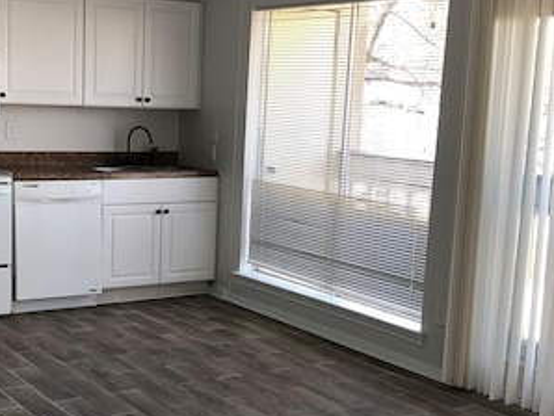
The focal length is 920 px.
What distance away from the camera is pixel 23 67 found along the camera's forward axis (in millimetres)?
6178

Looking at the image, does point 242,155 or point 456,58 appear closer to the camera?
point 456,58

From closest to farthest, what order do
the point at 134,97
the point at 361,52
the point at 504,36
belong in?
the point at 504,36 < the point at 361,52 < the point at 134,97

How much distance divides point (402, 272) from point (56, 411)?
7.15 ft

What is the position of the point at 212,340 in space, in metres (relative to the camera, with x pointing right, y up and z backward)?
(-0.40, -0.82, -5.63)

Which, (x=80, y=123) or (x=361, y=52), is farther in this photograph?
(x=80, y=123)

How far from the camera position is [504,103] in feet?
15.2

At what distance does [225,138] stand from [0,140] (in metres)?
1.61

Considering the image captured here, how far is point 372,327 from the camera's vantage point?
18.0 feet

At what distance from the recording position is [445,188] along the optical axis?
5.02 m

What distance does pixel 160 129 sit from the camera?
23.6ft

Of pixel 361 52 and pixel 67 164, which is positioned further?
pixel 67 164

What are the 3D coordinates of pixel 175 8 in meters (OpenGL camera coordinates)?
(-0.75, 1.46, -6.80)

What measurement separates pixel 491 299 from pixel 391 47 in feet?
5.38

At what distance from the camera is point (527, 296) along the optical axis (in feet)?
14.9

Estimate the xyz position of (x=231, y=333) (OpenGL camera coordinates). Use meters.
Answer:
(-0.29, -0.80, -5.83)

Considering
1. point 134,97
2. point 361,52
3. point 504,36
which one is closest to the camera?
point 504,36

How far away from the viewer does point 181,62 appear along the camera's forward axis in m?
6.86

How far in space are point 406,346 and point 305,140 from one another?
5.20 ft

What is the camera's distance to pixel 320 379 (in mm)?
4927

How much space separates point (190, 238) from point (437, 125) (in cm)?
234

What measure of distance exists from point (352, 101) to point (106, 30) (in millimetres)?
1926

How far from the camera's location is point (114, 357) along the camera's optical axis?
5.15 metres
